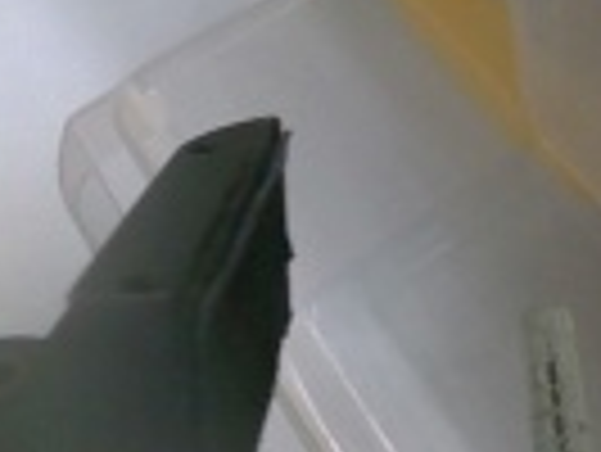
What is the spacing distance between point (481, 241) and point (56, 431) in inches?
6.76

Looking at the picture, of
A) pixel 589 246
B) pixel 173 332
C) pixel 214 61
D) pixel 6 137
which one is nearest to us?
pixel 173 332

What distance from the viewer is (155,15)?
0.288 meters

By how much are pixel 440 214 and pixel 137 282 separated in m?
0.164

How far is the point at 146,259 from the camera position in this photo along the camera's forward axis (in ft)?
0.256

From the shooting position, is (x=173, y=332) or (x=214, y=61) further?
(x=214, y=61)

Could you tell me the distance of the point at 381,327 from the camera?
0.737 feet

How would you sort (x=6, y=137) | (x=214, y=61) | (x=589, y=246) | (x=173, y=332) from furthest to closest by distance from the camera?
(x=6, y=137), (x=589, y=246), (x=214, y=61), (x=173, y=332)

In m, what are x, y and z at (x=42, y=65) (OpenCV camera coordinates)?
(-0.071, -0.046, 0.289)

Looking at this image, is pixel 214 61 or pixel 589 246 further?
pixel 589 246

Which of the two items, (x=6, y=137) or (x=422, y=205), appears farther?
(x=6, y=137)

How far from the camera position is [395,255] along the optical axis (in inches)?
9.13

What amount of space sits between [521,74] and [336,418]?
8.5cm

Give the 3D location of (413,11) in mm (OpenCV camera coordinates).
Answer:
(19, -35, 158)

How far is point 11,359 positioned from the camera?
0.237 ft

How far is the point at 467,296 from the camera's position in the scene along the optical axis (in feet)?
0.729

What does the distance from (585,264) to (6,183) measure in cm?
15.2

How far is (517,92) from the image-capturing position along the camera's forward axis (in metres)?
0.196

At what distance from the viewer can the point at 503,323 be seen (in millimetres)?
217

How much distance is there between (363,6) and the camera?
0.150 metres

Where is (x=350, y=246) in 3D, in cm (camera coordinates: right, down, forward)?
(1.3, 0.5, 23.6)

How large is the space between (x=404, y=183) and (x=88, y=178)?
0.376 feet

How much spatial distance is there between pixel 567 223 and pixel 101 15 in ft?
0.495
